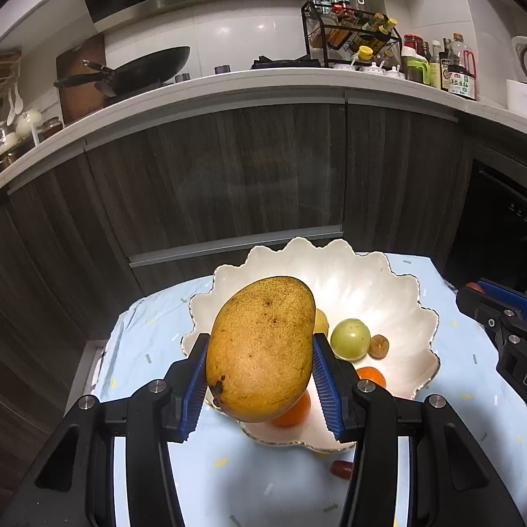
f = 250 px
> the mango at (260,352) how wide
Give it in millimetres. Reply in plain English.
roughly 44 millimetres
> Quick one: depth of the mango at (260,352)? Give it in millimetres. Reply in plain English.
About 93 millimetres from the camera.
> Work out which of the pale blue cloth and the white bowl is closer to the camera. Reply in plain English.
Closer: the pale blue cloth
